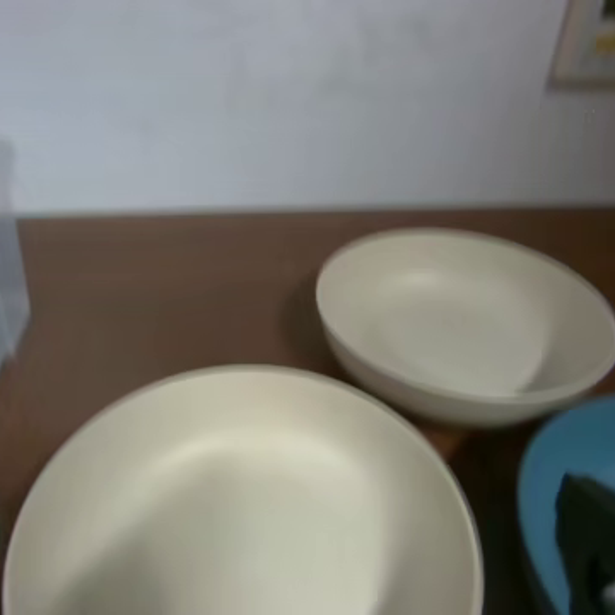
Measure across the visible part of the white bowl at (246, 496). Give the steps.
Physical span ≈ 19.8 cm
Opposite edges: (31, 491), (458, 491)
Span in pixels = 458 - 31 = 427 px
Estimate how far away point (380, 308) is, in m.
0.455
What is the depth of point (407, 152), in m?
0.598
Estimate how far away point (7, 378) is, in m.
0.390
